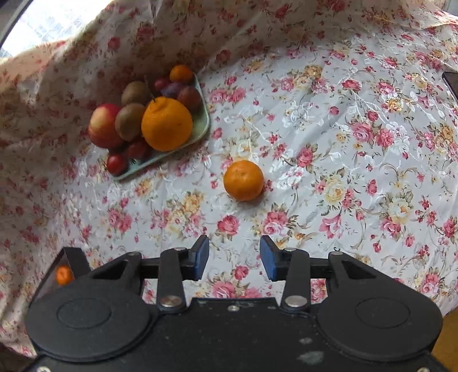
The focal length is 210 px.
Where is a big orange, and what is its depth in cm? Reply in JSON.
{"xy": [166, 127], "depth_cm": 23.3}
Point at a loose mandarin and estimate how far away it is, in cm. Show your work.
Pixel: (243, 180)
Edge pixels: (241, 160), (246, 201)
Size in the image = √((246 - 241)² + (201 - 160)²) = 41 px
Physical size ≈ 4.3 cm
Distance from the camera = focal length × physical size / size in the image = 210 × 4.3 / 41 = 22.0 cm
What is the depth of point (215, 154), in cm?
26.3
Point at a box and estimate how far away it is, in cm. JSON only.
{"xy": [73, 257], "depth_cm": 26.0}
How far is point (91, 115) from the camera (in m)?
0.33
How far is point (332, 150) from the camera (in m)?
0.22
